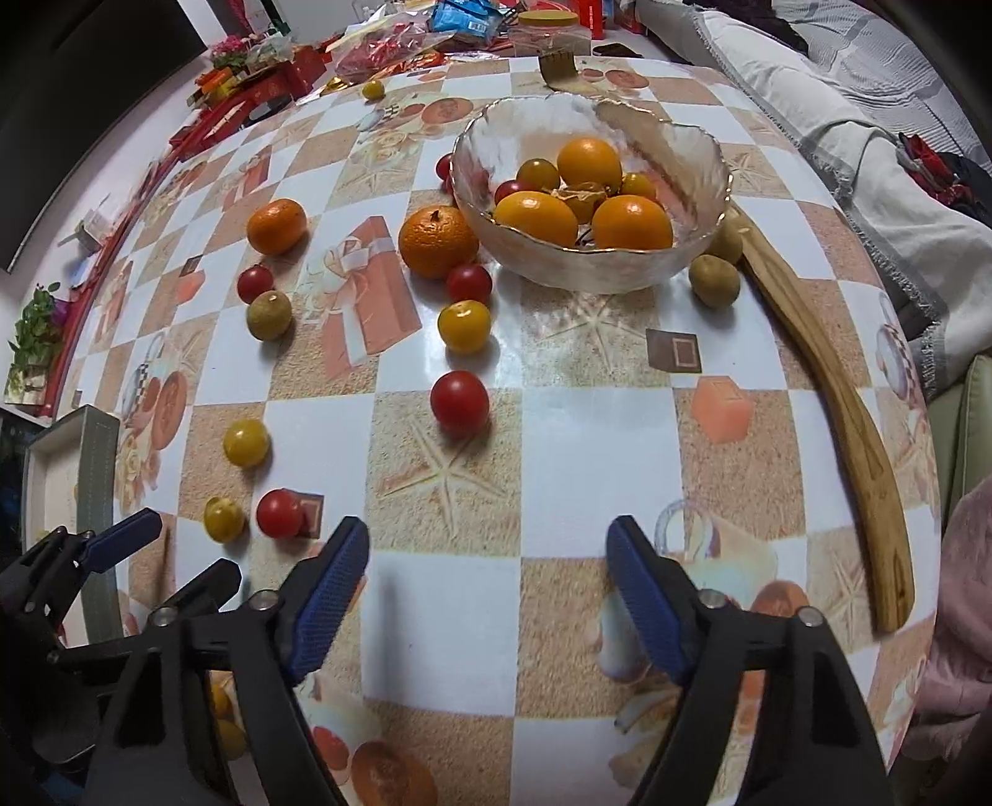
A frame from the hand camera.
Operator: Do you know how wide the small red tomato at column 459, row 398 is?
[A] 4.5 centimetres [B] 2.1 centimetres
Robot: B
Operator: Does the yellow tomato at column 463, row 323 measure less than 1 centimetre from side to side?
[A] Yes [B] No
Robot: B
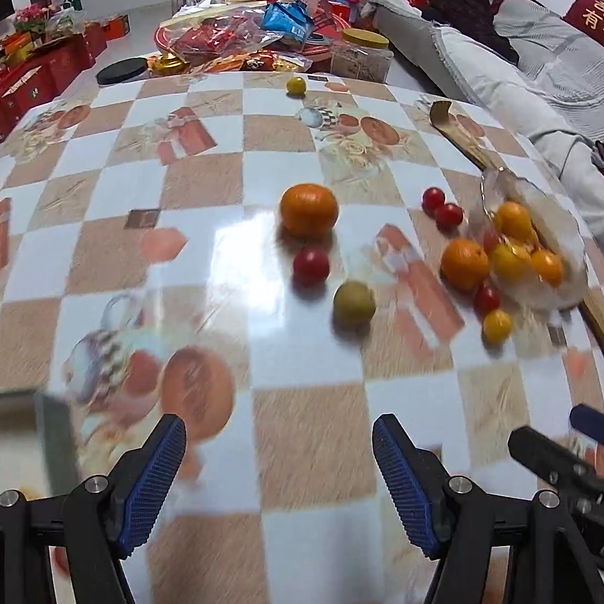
Operator: Do you know how wide the red tomato at column 312, row 268 is? Measure in cm.
Robot: 2.2 centimetres
